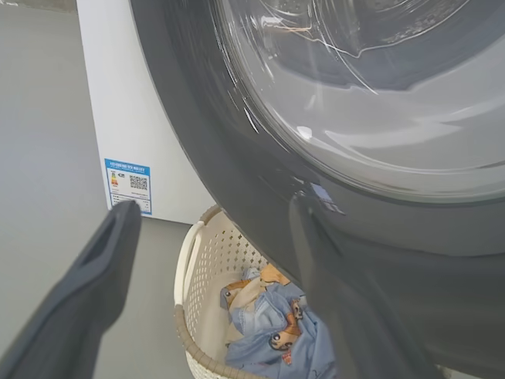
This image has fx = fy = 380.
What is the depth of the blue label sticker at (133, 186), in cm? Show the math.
Actual span ≈ 6.7 cm
Opposite edges: (106, 188), (150, 185)
Apparent span = √((150 - 106)² + (188 - 185)²) = 44 px
Depth = focal length × actual span / apparent span = 380 × 6.7 / 44 = 57.9 cm
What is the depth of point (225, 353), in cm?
45.3
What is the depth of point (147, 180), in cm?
53.9
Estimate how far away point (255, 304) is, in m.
0.433
